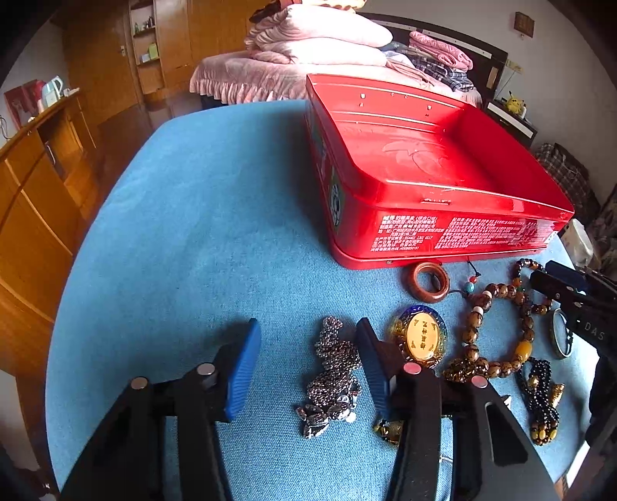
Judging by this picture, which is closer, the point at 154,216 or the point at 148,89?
the point at 154,216

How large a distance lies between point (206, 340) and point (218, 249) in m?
0.06

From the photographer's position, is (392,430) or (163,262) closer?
(392,430)

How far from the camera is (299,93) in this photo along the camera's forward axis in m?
0.71

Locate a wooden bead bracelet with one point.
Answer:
[497, 328]

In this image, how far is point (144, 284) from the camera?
13.3 centimetres

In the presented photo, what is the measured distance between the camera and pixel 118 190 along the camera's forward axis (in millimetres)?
189

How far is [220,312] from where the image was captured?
12.7 cm

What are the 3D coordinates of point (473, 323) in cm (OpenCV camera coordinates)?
(10.2, 3.8, 11.7)

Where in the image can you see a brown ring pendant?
(428,279)

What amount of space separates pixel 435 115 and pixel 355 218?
0.937 feet

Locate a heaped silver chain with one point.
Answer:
(331, 370)

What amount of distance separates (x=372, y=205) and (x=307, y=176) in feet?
0.36

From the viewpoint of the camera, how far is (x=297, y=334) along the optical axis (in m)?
0.12

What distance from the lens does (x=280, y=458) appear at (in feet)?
0.28

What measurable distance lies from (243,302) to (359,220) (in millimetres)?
77

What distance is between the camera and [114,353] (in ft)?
0.34

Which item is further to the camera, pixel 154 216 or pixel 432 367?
pixel 154 216

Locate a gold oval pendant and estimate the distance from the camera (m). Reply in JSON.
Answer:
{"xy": [422, 339], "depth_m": 0.115}

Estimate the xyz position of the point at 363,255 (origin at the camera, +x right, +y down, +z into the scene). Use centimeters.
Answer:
(3.1, -0.4, 13.2)

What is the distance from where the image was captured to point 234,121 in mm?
264
